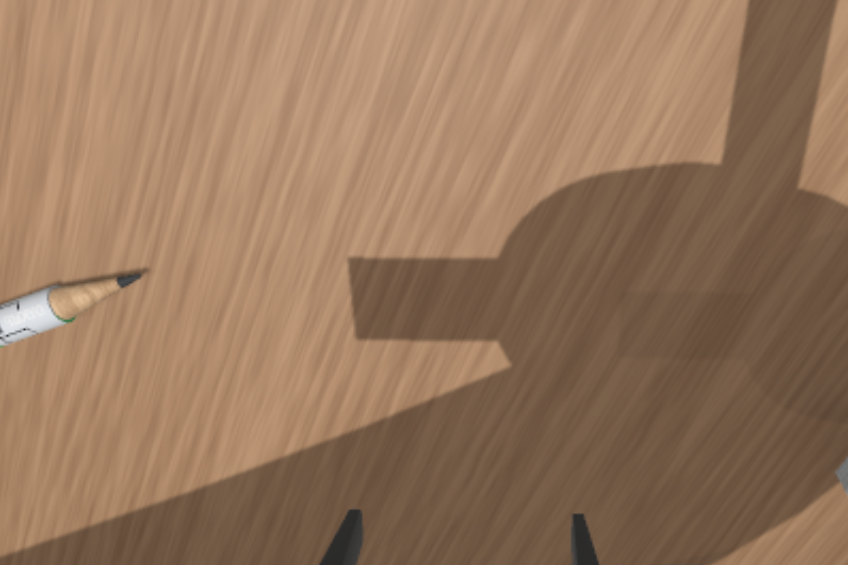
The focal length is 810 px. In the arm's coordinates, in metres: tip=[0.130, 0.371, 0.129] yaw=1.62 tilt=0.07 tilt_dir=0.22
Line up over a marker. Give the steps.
Marker: pixel (28, 316)
Spot straight below the gripper: (488, 253)
Error right in the image ≈ -0.157 m
Error up in the image ≈ -0.018 m
Image right, in the arm's axes = (cos(yaw), sin(yaw)) = (cos(1.62), sin(1.62)) = (-0.049, 0.999)
Image up, in the arm's axes = (-sin(yaw), cos(yaw)) = (-0.999, -0.049)
Move = error right * image right + error up * image up = -0.157 * (-0.049, 0.999) + (-0.018) * (-0.999, -0.049) = (0.026, -0.156) m
Goal = tip + move = (0.130, 0.371) + (0.026, -0.156) = (0.156, 0.215) m
Distance to move = sqrt(0.026^2 + (-0.156)^2) = 0.158 m
Lined up to begin with (within 0.02 m)? 0.158 >= 0.02, so no
